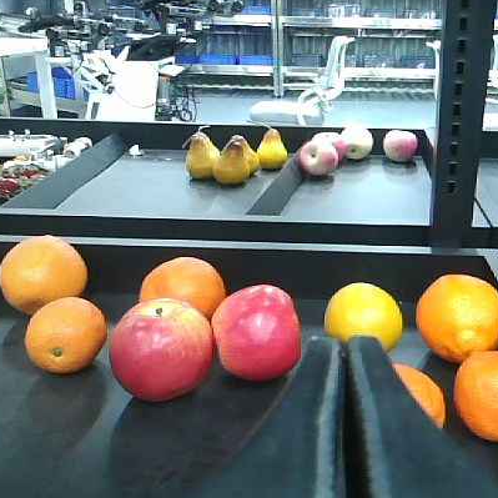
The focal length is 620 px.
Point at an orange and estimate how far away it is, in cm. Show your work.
Pixel: (496, 388)
Endpoints: (497, 351), (497, 441)
Apparent size = 441 - 351 = 90 px
Real size ≈ 7.6 cm
Depth = focal length * real size / apparent size = 620 * 7.6 / 90 = 52.4 cm
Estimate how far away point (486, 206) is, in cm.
97.0
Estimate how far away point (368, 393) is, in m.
0.093
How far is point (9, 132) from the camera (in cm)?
145.9
